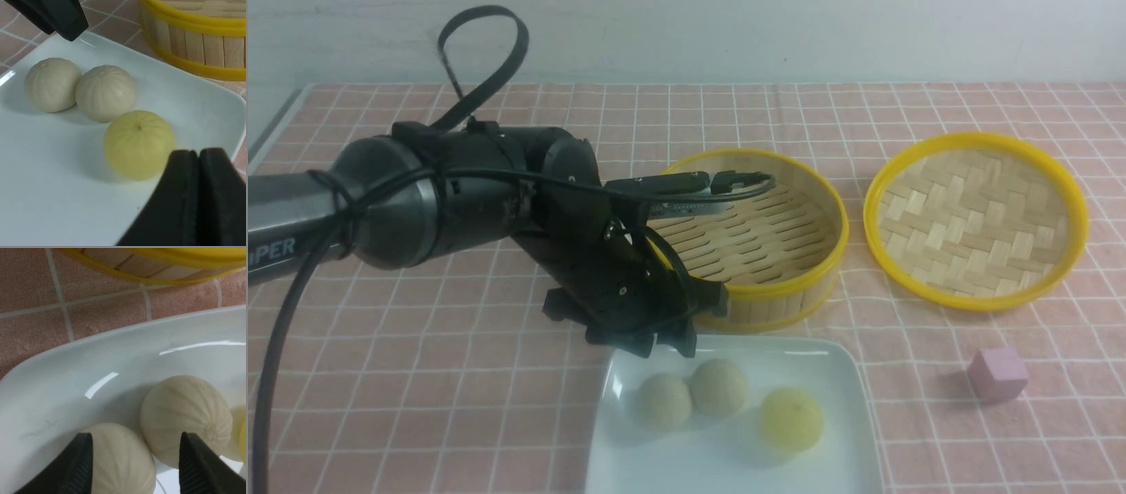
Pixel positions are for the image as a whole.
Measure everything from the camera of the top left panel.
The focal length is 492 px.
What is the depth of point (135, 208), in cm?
36.3
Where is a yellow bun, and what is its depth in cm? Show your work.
Position in the image: (139, 142)
Opposite edges: (120, 176), (155, 113)
Apparent size = √((155 − 120)² + (176 − 113)²) = 72 px
Real size ≈ 5.4 cm
Distance = focal length × real size / apparent size = 492 × 5.4 / 72 = 36.9 cm
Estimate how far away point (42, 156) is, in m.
0.410
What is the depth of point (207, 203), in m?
0.094
